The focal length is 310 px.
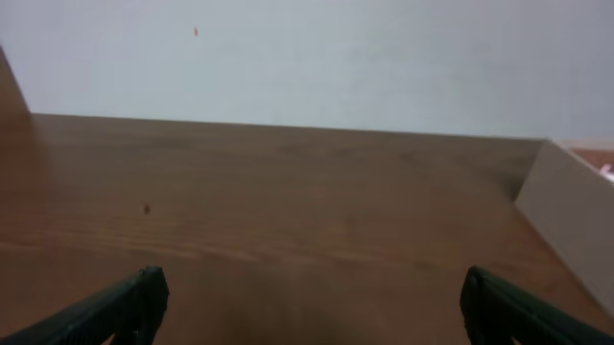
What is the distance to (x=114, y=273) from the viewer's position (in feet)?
0.962

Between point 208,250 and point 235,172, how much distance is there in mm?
157

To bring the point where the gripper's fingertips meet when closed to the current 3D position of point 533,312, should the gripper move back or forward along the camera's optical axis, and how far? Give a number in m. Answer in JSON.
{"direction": "back", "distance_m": 0.028}

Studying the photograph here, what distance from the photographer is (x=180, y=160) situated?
1.581ft

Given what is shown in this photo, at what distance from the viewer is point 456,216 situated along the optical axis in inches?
15.60

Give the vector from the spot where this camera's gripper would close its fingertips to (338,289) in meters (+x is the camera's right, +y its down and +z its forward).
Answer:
(0.028, 0.075, 0.195)

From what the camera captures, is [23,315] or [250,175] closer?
[23,315]

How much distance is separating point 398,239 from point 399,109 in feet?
1.035

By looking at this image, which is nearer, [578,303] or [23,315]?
[23,315]

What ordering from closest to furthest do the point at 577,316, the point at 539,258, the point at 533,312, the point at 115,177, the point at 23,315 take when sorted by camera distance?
1. the point at 533,312
2. the point at 23,315
3. the point at 577,316
4. the point at 539,258
5. the point at 115,177

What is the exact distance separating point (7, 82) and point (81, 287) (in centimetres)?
53.3

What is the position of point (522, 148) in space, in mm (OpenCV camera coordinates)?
(402, -48, 582)

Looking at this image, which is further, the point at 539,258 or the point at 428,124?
the point at 428,124

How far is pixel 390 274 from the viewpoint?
1.016 ft

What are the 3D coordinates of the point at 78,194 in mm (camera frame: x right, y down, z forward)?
(-297, 27, 397)

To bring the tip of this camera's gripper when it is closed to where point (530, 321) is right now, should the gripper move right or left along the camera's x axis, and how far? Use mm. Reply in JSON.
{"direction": "right", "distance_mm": 50}

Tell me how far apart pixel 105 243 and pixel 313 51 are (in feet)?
1.381

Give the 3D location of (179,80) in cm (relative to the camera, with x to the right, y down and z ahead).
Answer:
(-23.9, -17.1, 57.4)

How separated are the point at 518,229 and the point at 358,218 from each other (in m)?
0.197

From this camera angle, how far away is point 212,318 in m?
0.260

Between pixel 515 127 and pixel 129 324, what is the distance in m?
0.703

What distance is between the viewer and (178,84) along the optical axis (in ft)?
1.892

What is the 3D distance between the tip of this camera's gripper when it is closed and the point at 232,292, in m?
0.213

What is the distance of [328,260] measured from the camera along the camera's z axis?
32.2 cm

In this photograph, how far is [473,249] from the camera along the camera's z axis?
34.5 cm

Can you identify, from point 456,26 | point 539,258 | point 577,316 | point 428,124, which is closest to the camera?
point 577,316

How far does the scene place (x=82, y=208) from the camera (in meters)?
0.373
